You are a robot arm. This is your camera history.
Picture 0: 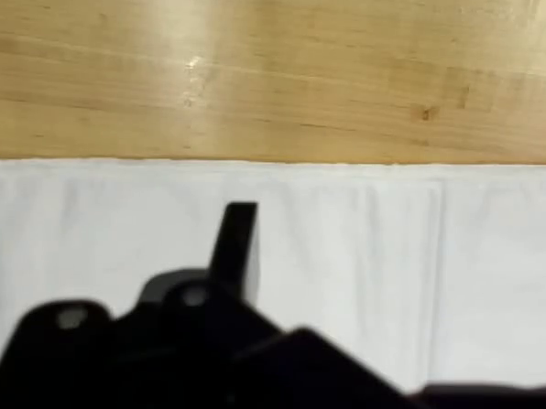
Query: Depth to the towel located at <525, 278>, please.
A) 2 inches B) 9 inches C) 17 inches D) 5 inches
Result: C
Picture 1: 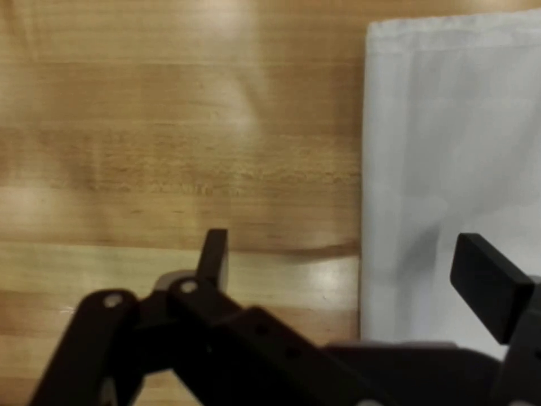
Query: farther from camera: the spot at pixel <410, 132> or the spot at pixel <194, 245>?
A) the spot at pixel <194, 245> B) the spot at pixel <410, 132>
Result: A
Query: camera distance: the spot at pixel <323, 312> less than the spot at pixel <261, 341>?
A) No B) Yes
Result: A
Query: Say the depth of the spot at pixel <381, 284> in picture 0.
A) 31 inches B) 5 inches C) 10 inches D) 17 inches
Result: D
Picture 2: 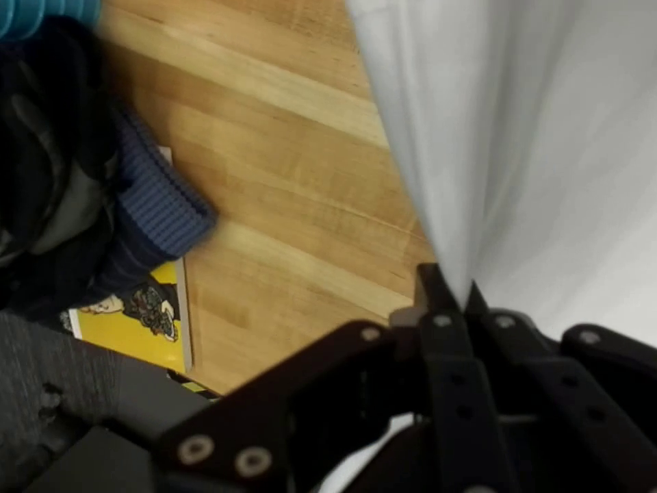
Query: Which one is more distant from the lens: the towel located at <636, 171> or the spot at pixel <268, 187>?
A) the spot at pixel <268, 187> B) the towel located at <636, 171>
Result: A
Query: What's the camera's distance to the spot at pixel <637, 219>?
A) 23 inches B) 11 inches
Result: B
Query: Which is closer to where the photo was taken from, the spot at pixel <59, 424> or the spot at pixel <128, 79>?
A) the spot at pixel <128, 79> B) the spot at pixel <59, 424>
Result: A
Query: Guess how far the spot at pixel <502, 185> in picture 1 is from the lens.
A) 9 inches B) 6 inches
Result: B
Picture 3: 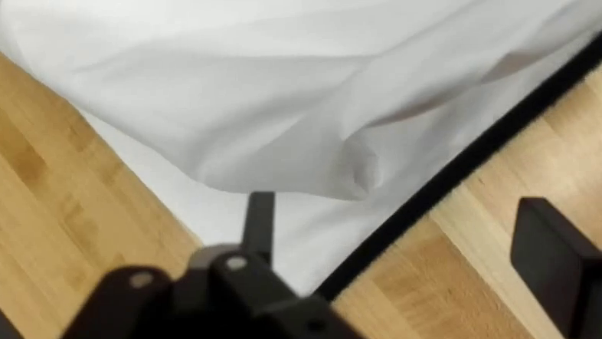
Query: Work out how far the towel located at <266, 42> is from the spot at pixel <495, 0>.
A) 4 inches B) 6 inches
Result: B
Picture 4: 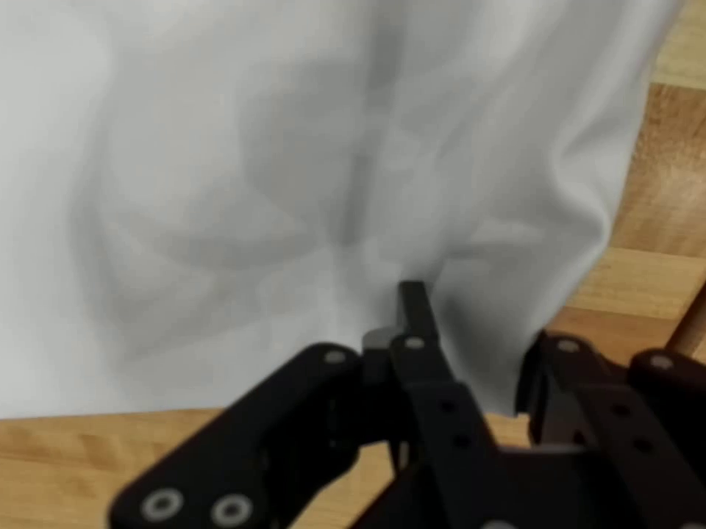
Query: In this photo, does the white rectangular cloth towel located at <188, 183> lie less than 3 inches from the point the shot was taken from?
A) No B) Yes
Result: A
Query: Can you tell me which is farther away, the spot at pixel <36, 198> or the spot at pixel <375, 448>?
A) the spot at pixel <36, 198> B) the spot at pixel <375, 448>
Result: B
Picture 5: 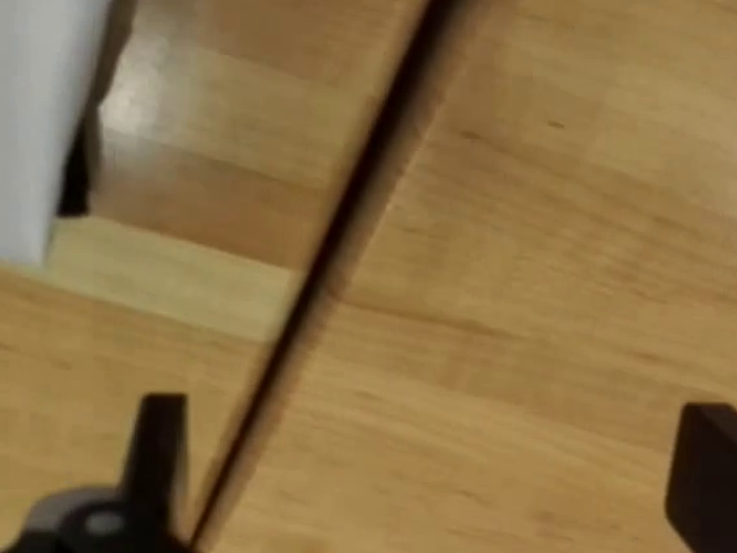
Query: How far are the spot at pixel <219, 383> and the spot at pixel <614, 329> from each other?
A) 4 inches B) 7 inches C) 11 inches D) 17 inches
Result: A
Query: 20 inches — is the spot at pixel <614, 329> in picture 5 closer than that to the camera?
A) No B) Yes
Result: B
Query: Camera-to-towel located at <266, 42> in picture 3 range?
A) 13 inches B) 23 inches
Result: A
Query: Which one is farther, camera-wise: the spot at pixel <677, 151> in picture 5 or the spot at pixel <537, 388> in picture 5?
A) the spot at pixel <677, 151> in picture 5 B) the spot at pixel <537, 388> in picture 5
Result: B
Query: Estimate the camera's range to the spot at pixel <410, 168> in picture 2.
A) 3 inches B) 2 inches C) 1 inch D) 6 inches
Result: D
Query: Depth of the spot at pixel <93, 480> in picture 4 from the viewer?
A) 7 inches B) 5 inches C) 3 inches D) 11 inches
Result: D
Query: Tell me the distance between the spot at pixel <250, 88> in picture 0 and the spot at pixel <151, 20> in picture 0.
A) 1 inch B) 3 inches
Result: B
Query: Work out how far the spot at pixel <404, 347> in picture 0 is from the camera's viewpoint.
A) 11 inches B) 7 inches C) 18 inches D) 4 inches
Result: C
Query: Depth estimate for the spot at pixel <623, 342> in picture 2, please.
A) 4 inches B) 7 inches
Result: A
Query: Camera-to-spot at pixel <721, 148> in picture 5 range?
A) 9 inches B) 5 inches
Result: A
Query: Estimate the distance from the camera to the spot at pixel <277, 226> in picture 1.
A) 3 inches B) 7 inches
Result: B
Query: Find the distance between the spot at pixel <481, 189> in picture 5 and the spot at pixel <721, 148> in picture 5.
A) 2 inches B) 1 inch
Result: A
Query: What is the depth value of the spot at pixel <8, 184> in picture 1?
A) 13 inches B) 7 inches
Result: B
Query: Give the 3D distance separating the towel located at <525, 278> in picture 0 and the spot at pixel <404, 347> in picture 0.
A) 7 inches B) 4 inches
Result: B
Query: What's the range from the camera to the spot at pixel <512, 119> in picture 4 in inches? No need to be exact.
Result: 5 inches.
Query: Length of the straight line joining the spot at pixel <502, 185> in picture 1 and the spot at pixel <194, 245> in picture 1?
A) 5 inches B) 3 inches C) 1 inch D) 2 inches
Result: A
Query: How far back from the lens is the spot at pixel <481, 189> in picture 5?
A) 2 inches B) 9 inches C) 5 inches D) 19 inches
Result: B
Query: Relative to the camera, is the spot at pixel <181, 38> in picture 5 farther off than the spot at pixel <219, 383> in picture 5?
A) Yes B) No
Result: B
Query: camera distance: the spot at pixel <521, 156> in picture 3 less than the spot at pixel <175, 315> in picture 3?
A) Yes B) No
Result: B
